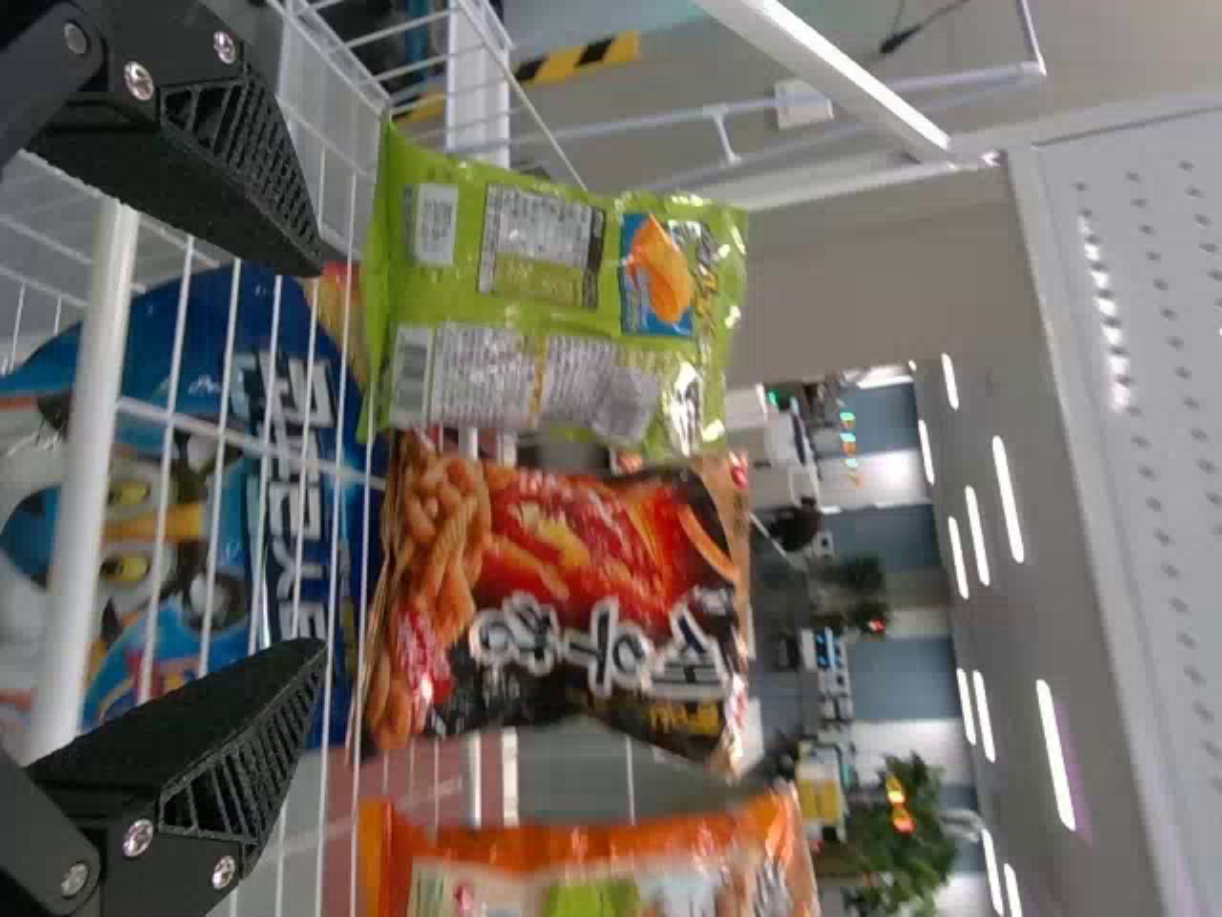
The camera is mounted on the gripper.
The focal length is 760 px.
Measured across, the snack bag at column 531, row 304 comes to 130 millimetres.
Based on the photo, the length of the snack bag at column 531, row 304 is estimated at 206 millimetres.
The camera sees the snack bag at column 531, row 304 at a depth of 394 millimetres.
